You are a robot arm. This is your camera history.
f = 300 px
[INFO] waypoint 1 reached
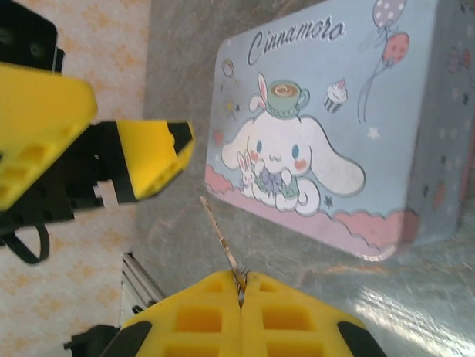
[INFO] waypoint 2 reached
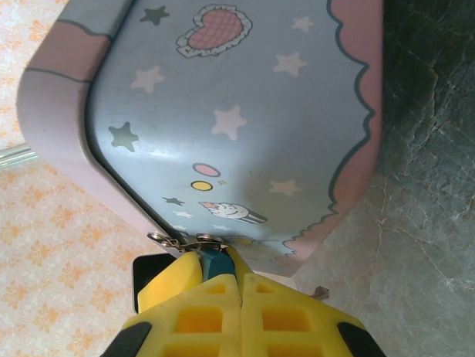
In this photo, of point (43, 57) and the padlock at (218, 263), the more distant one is the padlock at (218, 263).
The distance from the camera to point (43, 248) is 70.4 centimeters.
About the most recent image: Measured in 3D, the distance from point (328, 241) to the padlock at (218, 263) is 21.6 centimeters.
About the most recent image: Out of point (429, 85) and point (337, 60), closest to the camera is point (337, 60).
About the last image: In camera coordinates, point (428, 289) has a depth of 15.8 centimeters.
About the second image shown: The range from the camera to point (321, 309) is 6.9 centimeters.
